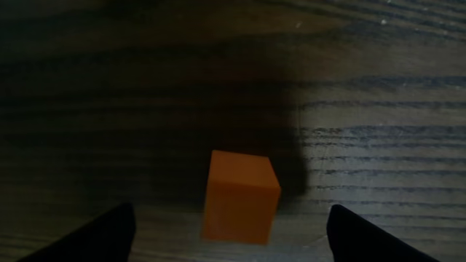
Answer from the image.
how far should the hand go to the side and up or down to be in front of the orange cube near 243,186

0.6 cm to the right and 2.1 cm up

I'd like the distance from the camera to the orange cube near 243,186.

~8.2 cm

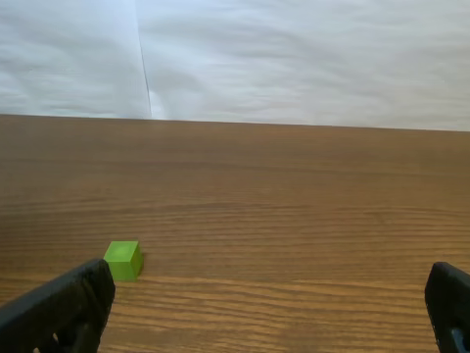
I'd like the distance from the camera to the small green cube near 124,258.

~29.8 cm

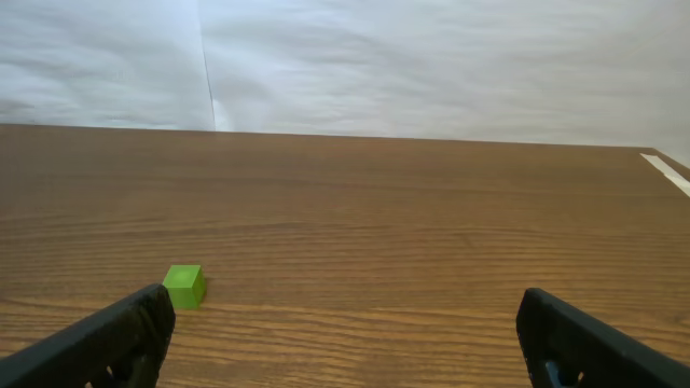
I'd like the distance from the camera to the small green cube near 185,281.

~30.1 cm

